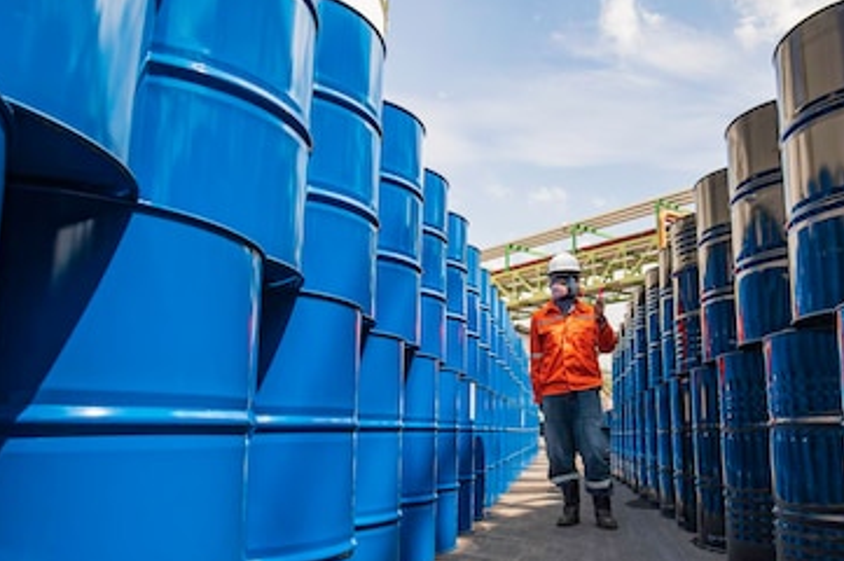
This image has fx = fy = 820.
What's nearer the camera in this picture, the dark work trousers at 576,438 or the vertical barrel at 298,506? The vertical barrel.
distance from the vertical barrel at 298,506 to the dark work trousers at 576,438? About 258.6 centimeters.
